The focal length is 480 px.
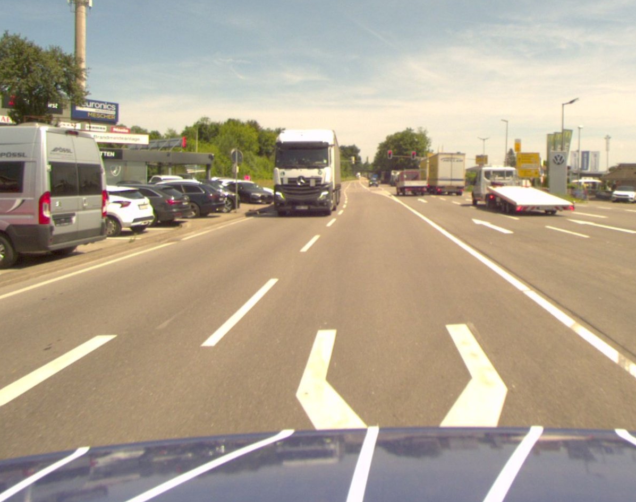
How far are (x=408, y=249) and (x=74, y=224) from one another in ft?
22.9

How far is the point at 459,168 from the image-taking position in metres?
43.4

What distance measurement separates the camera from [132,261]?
10983mm

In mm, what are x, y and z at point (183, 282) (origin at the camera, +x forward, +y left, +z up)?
(8647, 2208, -468)

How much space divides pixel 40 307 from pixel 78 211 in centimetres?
361

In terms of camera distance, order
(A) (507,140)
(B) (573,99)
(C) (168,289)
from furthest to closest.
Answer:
(A) (507,140) → (B) (573,99) → (C) (168,289)

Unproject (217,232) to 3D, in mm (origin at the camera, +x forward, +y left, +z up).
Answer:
(16404, 3165, 711)

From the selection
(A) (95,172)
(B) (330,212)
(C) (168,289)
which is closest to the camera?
(C) (168,289)

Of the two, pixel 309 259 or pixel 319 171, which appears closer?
pixel 309 259

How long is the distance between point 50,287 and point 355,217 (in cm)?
1416

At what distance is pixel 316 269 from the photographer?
928 centimetres

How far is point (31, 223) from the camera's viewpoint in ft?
30.9

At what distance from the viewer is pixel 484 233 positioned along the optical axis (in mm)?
13510

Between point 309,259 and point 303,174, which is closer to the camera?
point 309,259

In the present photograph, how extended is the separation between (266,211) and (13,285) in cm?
1754

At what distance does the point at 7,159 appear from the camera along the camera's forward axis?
369 inches

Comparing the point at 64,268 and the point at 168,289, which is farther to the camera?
the point at 64,268

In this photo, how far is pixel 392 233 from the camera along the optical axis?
14.2 meters

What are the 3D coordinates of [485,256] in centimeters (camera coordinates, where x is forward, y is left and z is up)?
(953, -342, -9)

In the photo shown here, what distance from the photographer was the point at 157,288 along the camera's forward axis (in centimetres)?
819

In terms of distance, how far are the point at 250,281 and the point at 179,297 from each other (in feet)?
4.24

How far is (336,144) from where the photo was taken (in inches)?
917

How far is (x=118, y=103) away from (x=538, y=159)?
65750 millimetres
